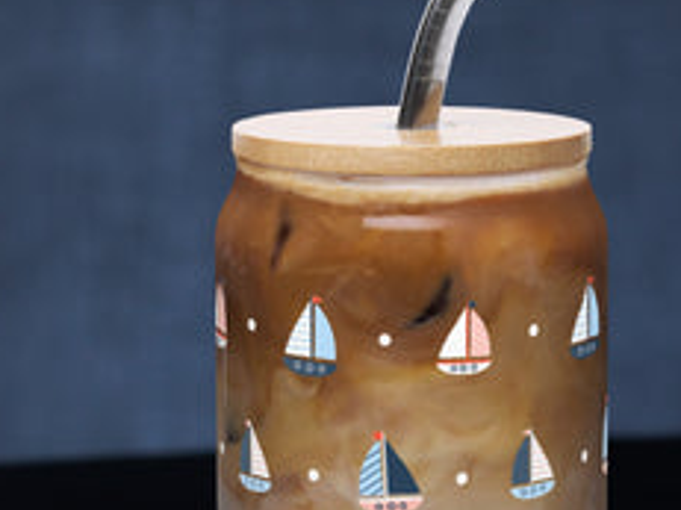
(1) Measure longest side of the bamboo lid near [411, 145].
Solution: About 67 mm.
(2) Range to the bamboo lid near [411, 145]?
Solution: About 669 mm.
